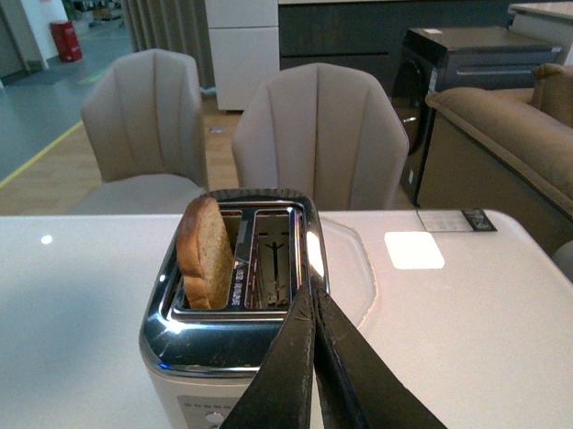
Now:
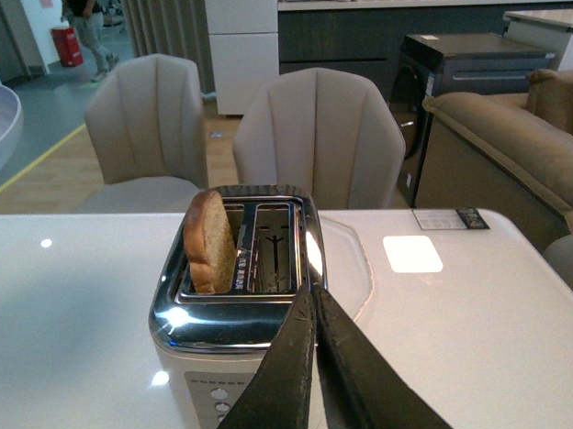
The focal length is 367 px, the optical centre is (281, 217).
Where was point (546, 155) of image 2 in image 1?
[553, 152]
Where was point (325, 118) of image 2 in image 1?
[327, 115]
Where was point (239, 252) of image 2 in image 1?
[236, 263]
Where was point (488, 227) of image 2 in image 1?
[495, 229]
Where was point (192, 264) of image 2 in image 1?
[186, 277]
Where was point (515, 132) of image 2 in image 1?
[521, 129]
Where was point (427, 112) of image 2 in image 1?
[430, 107]
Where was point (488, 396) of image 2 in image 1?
[497, 410]
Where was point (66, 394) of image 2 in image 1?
[58, 408]
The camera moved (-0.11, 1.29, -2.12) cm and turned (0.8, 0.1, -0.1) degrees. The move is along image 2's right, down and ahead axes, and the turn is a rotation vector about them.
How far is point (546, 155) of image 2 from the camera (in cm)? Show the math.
Match in image 1: (553, 152)
Lens distortion: small
Corrected for the turn = (553, 152) rotated by (-0.8, -0.1, 0.1) degrees = (551, 158)
Disparity in x = 551 - 546 = 5 px, too small to triangulate
Depth ≈ 107.8 cm
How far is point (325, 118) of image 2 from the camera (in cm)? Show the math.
Match in image 1: (327, 115)
Lens distortion: small
Corrected for the turn = (327, 115) rotated by (-0.8, -0.1, 0.1) degrees = (326, 121)
Disparity in y = 121 - 118 = 3 px, too small to triangulate
Depth ≈ 109.1 cm
